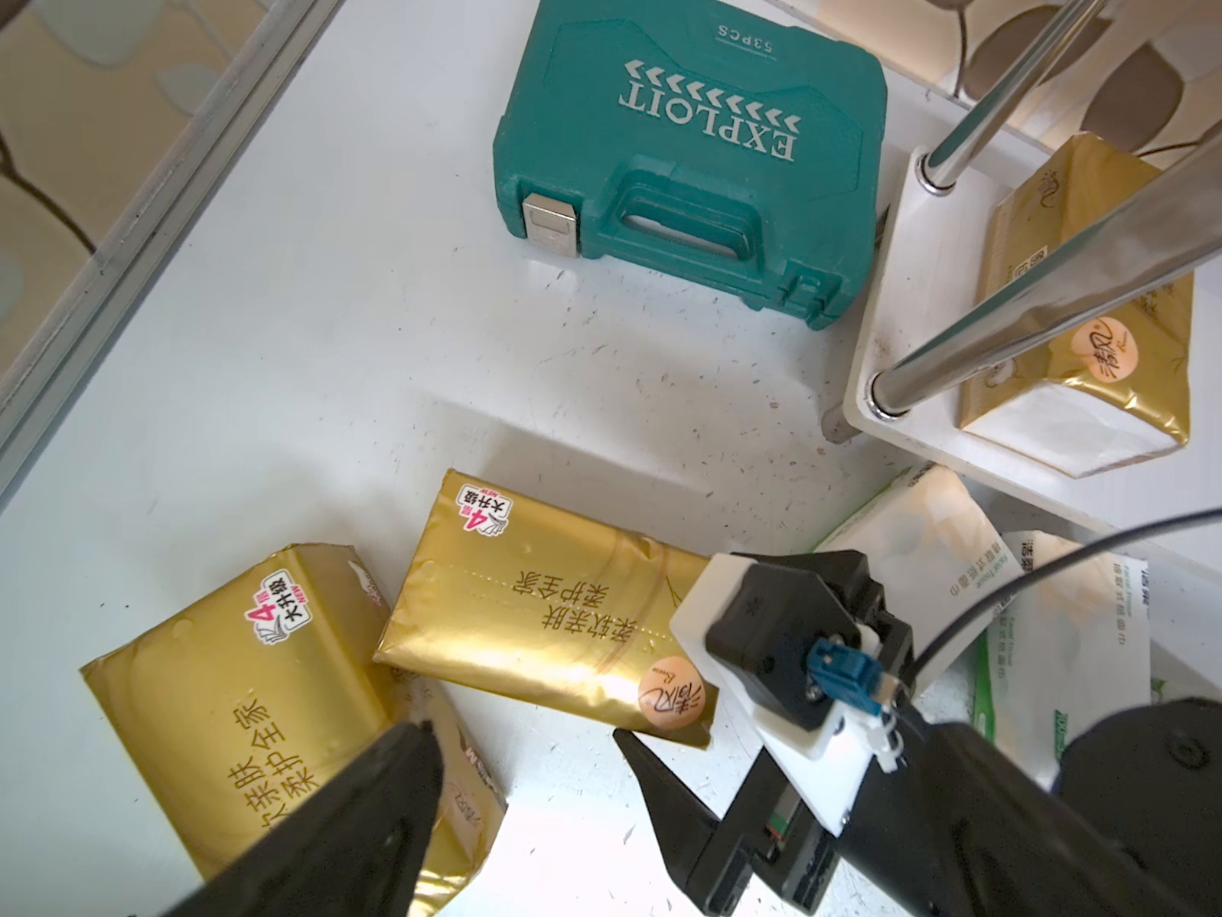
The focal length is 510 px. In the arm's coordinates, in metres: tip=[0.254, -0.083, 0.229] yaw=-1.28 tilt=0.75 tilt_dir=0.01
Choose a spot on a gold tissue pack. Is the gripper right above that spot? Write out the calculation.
Gold tissue pack: pixel (249, 696)
Where the gripper would land: (607, 663)
Offset right in the image ≈ -0.139 m
Offset up in the image ≈ -0.010 m
Image right, in the arm's axes = (cos(yaw), sin(yaw)) = (cos(-1.28), sin(-1.28)) = (0.287, -0.958)
Image up, in the arm's axes = (-sin(yaw), cos(yaw)) = (0.958, 0.287)
Move = offset right × image right + offset up × image up = -0.139 × (0.287, -0.958) + (-0.010) × (0.958, 0.287) = (-0.049, 0.130) m
New position = tip + move = (0.254, -0.083) + (-0.049, 0.130) = (0.205, 0.047) m
Length of the move = √((-0.049)² + 0.130²) = 0.139 m
Lined up (within 0.02 m)? 0.139 ≥ 0.02, so no
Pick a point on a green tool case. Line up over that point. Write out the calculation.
Green tool case: pixel (692, 128)
Where the gripper would land: (607, 663)
Offset right in the image ≈ 0.048 m
Offset up in the image ≈ 0.295 m
Image right, in the arm's axes = (cos(yaw), sin(yaw)) = (cos(-1.28), sin(-1.28)) = (0.287, -0.958)
Image up, in the arm's axes = (-sin(yaw), cos(yaw)) = (0.958, 0.287)
Move = offset right × image right + offset up × image up = 0.048 × (0.287, -0.958) + 0.295 × (0.958, 0.287) = (0.296, 0.039) m
New position = tip + move = (0.254, -0.083) + (0.296, 0.039) = (0.550, -0.044) m
Length of the move = √(0.296² + 0.039²) = 0.299 m
Lined up to begin with (within 0.02 m)? 0.299 ≥ 0.02, so no
